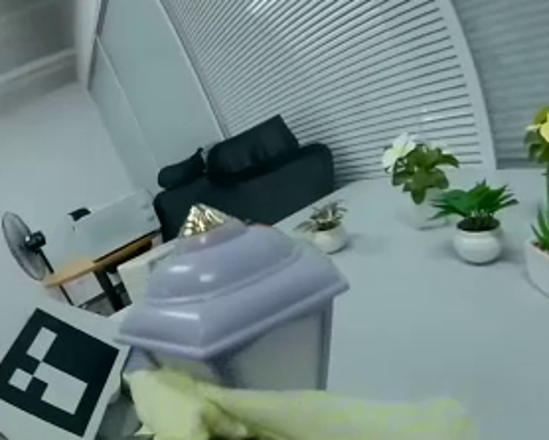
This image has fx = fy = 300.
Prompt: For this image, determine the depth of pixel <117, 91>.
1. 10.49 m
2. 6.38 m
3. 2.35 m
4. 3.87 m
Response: 3.

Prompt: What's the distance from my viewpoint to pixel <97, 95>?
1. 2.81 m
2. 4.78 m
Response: 1.

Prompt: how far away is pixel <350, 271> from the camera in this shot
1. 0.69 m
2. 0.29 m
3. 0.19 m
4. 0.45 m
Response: 4.

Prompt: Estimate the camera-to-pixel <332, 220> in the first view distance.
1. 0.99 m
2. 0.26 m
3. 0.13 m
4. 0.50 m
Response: 4.

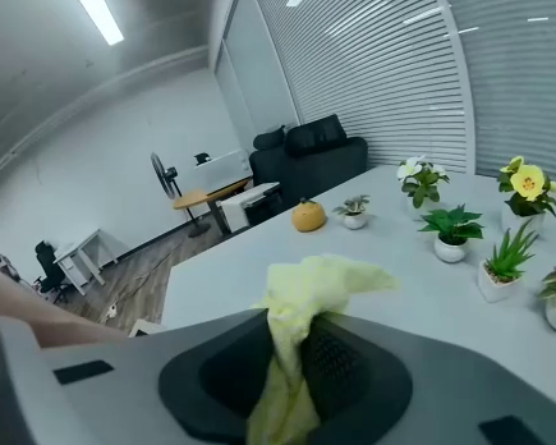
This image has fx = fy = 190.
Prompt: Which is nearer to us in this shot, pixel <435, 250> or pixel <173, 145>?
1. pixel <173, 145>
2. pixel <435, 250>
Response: 2.

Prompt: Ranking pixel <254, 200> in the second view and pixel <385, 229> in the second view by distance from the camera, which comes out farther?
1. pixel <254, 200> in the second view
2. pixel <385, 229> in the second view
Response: 1.

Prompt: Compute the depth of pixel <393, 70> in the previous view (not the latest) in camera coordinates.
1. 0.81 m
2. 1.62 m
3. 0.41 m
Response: 1.

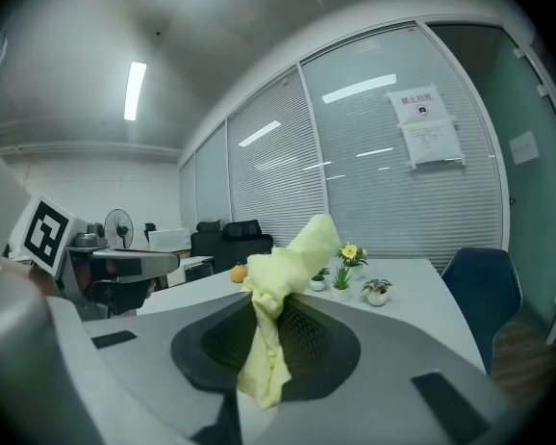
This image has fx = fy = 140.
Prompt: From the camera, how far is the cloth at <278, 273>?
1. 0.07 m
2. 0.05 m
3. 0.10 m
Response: 3.

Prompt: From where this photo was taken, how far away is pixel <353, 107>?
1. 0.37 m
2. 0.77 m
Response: 2.

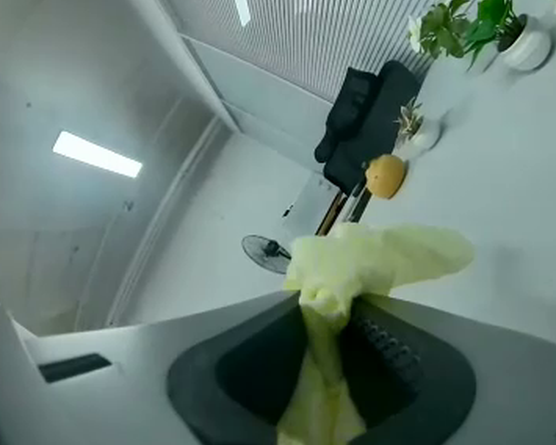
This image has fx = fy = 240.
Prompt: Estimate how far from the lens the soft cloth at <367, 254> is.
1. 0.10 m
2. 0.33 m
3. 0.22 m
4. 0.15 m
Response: 1.

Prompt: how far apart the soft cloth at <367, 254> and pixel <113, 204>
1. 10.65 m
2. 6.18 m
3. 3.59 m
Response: 3.

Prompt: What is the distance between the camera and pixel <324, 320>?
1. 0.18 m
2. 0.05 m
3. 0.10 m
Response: 3.

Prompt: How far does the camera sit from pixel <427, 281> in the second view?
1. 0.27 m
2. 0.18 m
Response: 1.

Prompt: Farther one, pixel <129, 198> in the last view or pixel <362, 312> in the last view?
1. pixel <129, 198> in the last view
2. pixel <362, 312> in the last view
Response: 1.

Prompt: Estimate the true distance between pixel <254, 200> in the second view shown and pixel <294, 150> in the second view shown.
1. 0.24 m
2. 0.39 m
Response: 2.

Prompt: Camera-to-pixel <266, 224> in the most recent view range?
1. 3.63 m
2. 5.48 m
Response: 1.

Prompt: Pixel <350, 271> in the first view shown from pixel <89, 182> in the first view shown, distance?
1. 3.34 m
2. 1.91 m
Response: 1.

